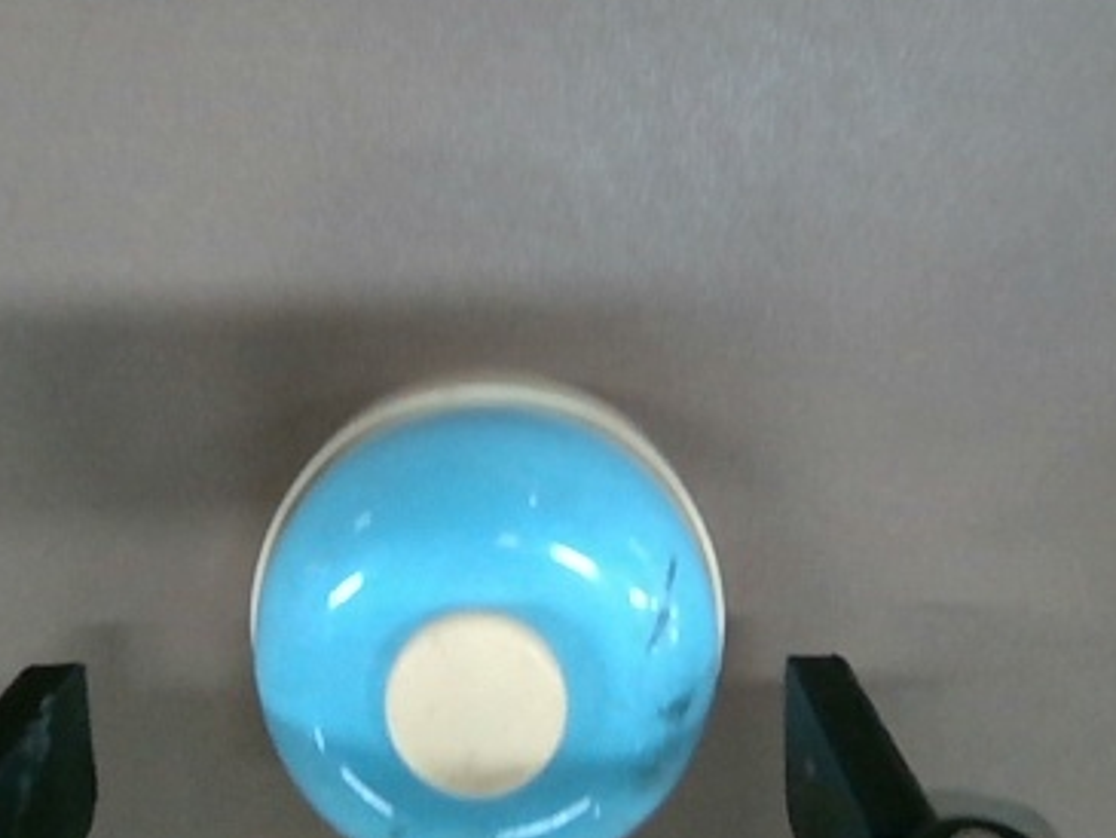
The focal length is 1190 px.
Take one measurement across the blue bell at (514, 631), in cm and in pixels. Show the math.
True size: about 5.8 cm
Endpoints: (252, 631), (723, 631)
Size in pixels = 723 - 252 = 471 px
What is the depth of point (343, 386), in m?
0.17
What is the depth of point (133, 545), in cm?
16.9
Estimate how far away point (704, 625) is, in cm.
14.4
